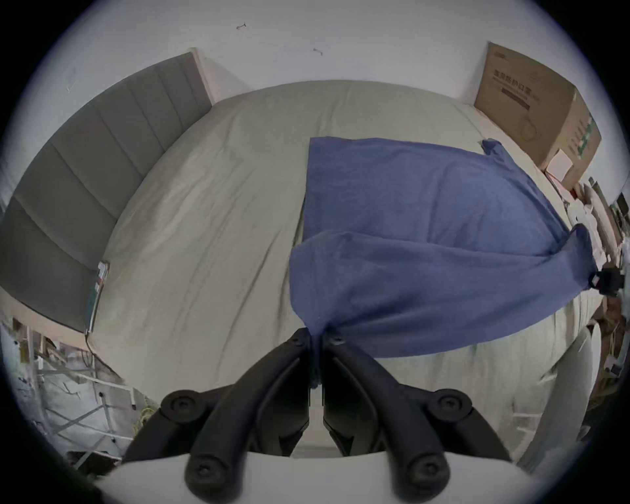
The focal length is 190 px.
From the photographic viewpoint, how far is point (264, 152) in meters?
0.329

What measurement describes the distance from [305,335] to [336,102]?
0.621 metres

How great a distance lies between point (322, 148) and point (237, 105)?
23.10 inches

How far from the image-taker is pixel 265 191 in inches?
10.68

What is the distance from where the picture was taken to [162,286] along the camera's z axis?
0.694 ft

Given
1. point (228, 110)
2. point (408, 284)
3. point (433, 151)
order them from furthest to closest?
1. point (228, 110)
2. point (433, 151)
3. point (408, 284)

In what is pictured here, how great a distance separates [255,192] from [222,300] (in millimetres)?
169

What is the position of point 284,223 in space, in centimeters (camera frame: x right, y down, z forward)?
(-4.0, -3.8, 23.9)

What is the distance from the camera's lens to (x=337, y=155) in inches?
11.65

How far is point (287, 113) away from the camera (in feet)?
1.403

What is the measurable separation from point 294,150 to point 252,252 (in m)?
0.220

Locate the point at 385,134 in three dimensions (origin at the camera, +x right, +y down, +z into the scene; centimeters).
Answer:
(15.2, -25.8, 33.5)

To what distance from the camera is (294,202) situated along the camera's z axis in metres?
0.254

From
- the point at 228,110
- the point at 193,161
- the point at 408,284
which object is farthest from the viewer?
the point at 228,110

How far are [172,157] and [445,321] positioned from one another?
72.7 centimetres

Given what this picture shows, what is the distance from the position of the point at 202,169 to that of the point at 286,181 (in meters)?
0.221

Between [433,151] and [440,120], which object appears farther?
[440,120]

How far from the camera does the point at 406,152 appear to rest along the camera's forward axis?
0.871 feet

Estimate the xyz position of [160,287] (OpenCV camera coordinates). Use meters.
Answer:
(-0.229, 0.052, 0.211)

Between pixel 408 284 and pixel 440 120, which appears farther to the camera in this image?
pixel 440 120

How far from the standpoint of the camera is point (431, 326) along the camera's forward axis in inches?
5.41

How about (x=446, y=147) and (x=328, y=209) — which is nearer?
(x=328, y=209)

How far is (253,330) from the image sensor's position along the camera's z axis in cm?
17.8
